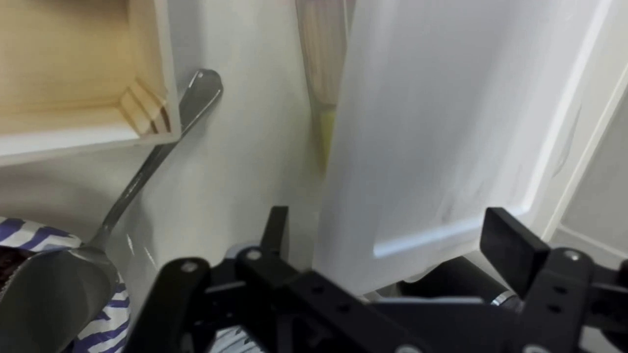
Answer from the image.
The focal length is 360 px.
Work out how far the point at (194, 27) is from the camera's viewpoint. Measure in cm. Answer in JSON. -> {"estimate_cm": 20.5}
Say how far the point at (216, 203) is from the point at (181, 46). Measure in cm. Answer in JSON. -> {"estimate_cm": 10.7}
which is nearer, the point at (248, 192) or the point at (153, 58)
Answer in JSON. -> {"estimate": "point at (153, 58)"}
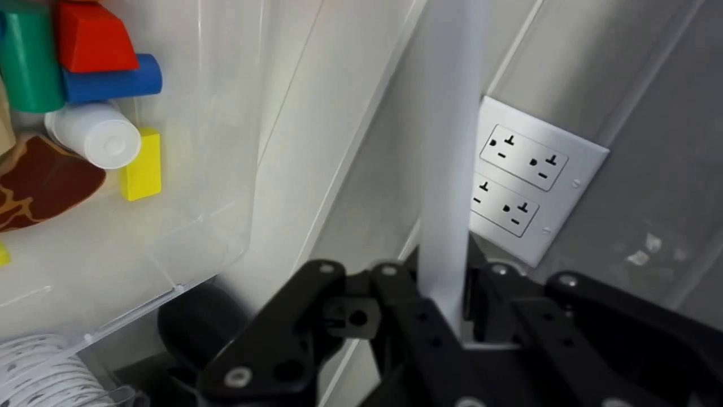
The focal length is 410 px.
Work out how far the point at (687, 39) is from the camera's viewpoint. Measure in cm. Answer in JSON. -> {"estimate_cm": 31.8}
Say how far the point at (187, 298) is from the point at (497, 61). Measure in cm. Answer in JSON. -> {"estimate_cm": 42.3}
which is nearer, the point at (246, 355) or the point at (69, 251)
Answer in JSON. -> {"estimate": "point at (246, 355)"}
